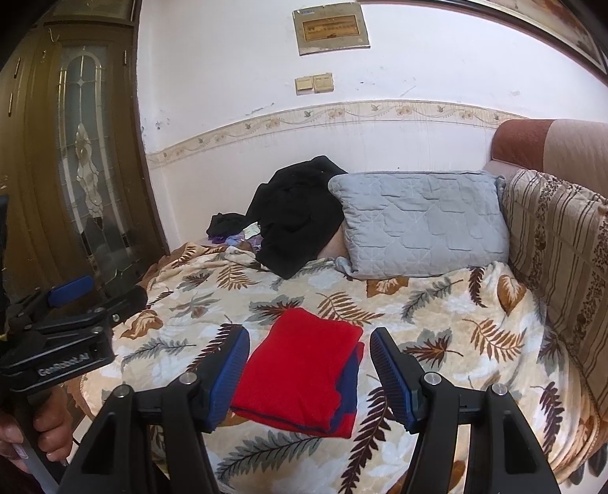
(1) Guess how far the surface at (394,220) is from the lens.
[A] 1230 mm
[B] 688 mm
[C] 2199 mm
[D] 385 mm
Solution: [B]
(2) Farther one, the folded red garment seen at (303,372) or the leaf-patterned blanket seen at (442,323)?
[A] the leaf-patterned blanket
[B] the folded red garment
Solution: [A]
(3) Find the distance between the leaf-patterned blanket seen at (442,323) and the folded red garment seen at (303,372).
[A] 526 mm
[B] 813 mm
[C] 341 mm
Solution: [C]
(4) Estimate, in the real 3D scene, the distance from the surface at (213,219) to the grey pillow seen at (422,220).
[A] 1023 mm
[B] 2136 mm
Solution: [A]
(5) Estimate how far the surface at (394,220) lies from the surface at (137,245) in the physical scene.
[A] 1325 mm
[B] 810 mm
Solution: [A]
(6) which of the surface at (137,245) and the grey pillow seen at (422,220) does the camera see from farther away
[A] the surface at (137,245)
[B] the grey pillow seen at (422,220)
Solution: [A]
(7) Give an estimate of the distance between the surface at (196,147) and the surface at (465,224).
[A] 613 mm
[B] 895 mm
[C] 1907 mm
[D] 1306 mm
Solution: [D]
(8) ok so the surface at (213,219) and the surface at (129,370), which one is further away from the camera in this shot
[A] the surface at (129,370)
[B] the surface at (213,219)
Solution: [B]
